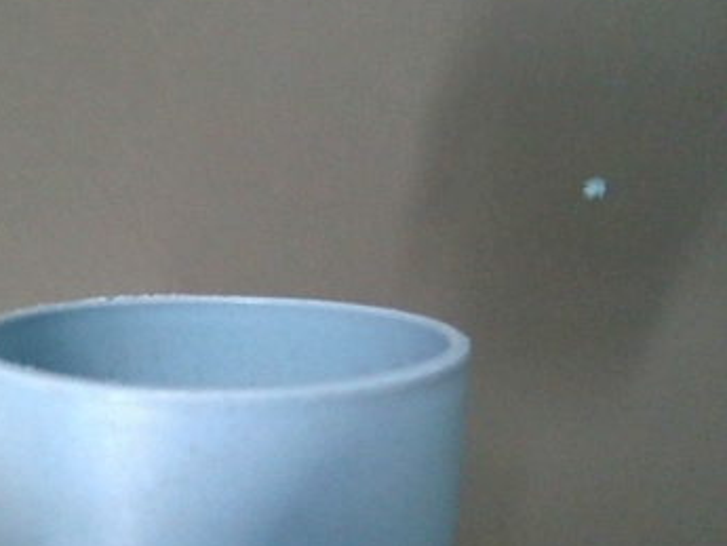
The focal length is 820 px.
How far back from the lens is the point at x=462, y=498?
31.7cm.
Estimate depth: the point at x=53, y=254.
30.8cm.
Which is the closer of the two, the point at x=386, y=393 or the point at x=388, y=235?
The point at x=386, y=393.
For this image, determine the depth of the point at x=47, y=523.
9.4cm.
In this photo, does the point at x=502, y=220 lie less than 10cm from the point the shot was taken from?
No.
Guess how far the point at x=53, y=195 is from the lens.
30.4cm.
how far the point at x=53, y=195 from the point at x=47, y=523
23.3cm.
